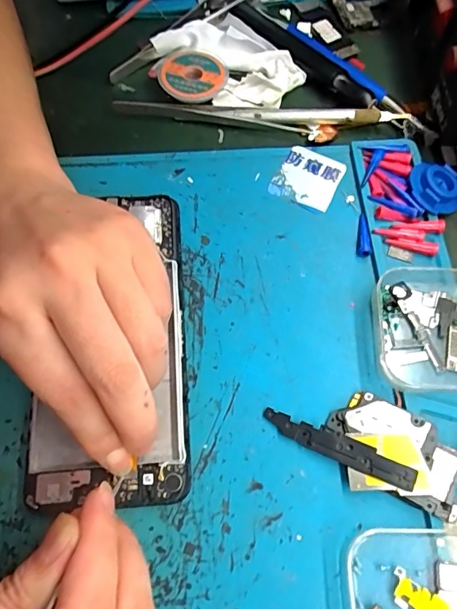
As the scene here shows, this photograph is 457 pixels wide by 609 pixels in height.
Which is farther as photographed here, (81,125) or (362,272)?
(81,125)

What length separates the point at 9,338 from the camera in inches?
6.67

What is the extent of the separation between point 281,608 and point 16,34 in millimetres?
334

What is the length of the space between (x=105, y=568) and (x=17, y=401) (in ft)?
0.328

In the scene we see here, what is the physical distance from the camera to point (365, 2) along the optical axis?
0.337 metres

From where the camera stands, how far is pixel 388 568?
0.196 metres

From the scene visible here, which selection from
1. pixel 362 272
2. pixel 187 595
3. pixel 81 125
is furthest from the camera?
pixel 81 125

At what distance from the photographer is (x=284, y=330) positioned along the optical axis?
9.56 inches

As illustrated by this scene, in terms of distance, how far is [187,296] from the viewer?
0.821 ft

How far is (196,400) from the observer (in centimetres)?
22.8

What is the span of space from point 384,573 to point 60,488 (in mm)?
145

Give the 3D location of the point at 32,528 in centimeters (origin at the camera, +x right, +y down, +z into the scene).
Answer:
(-8.7, 10.0, 20.5)

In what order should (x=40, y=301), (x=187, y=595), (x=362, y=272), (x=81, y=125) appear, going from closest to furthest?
(x=40, y=301) < (x=187, y=595) < (x=362, y=272) < (x=81, y=125)

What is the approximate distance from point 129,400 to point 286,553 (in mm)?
99

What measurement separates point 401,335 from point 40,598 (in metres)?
0.191

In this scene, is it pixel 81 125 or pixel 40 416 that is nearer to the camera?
pixel 40 416

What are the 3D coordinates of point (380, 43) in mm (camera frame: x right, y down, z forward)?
(107, -184, 324)

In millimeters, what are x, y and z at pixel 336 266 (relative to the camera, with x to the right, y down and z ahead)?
(60, -21, 257)

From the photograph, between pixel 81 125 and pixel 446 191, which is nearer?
pixel 446 191

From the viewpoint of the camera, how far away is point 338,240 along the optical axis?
0.864ft

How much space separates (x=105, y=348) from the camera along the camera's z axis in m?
0.172

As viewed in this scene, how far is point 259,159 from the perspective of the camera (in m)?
0.284

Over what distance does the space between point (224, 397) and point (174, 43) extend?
0.799ft
